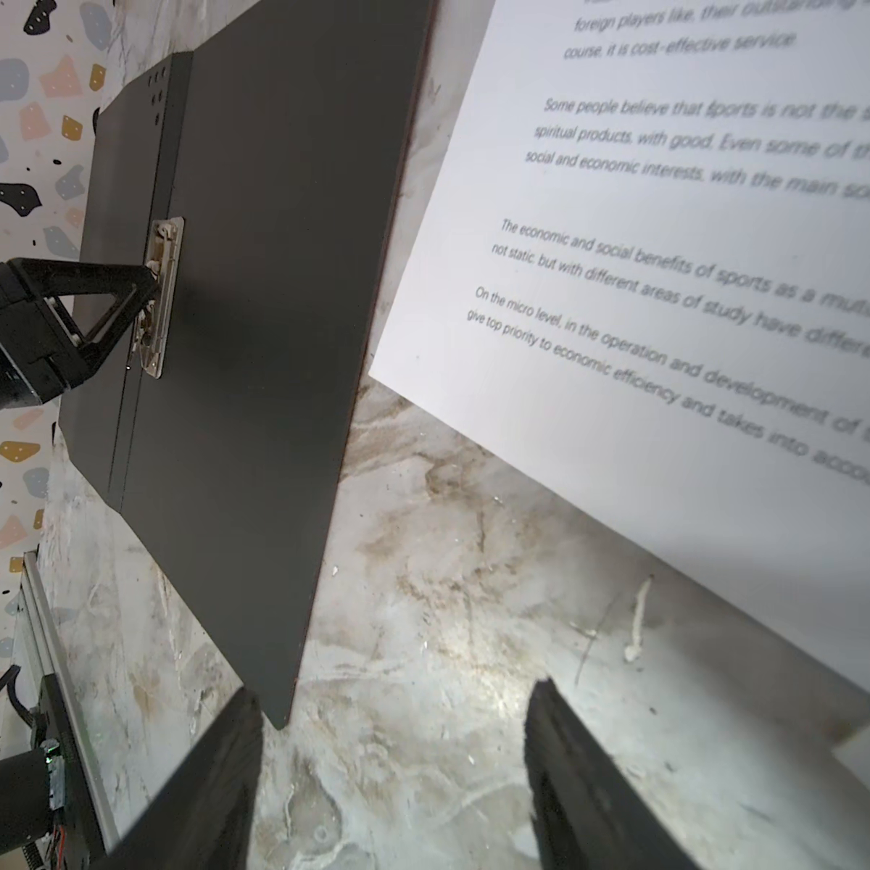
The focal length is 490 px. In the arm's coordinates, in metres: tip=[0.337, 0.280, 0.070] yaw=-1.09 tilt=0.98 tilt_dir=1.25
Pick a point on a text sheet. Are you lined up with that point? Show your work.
Text sheet: at (764, 263)
Where the gripper would land if it went straight down: (522, 658)
Error right in the picture: about 0.060 m
Error up in the picture: about 0.081 m
Picture right, in the arm's axes = (cos(yaw), sin(yaw)) = (cos(-1.09), sin(-1.09)) = (0.462, -0.887)
Picture up, in the arm's axes = (-sin(yaw), cos(yaw)) = (0.887, 0.462)
Move = error right * picture right + error up * picture up = 0.060 * (0.462, -0.887) + 0.081 * (0.887, 0.462) = (0.100, -0.016) m
New position = tip + move = (0.337, 0.280) + (0.100, -0.016) = (0.437, 0.264) m
Length of the move = sqrt(0.100^2 + (-0.016)^2) = 0.101 m
Lined up (within 0.02 m)? 0.101 >= 0.02, so no
